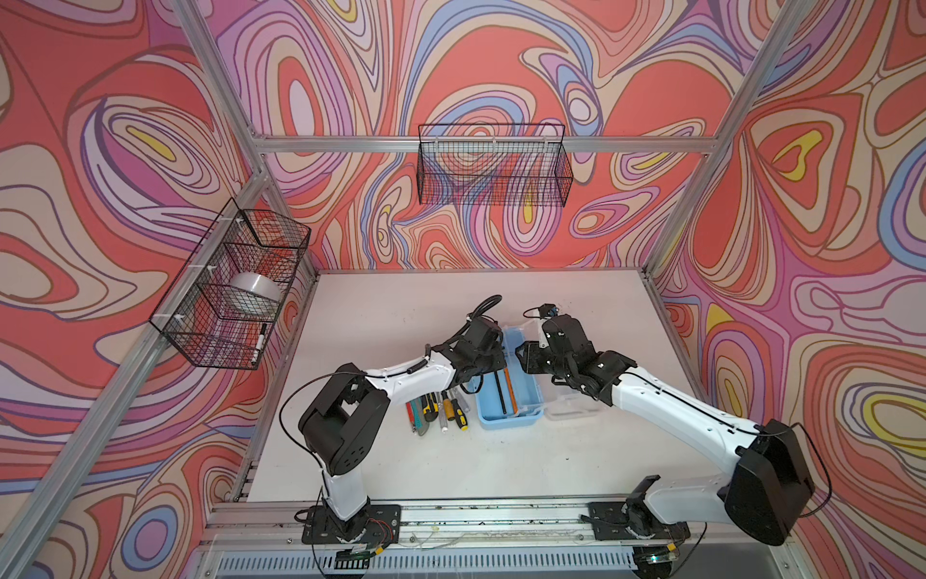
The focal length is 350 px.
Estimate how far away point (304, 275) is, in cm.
123.9
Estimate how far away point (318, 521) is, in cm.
74.3
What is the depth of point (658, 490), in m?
0.63
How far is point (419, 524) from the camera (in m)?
0.76
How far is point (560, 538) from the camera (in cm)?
73.4
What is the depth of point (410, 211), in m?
1.11
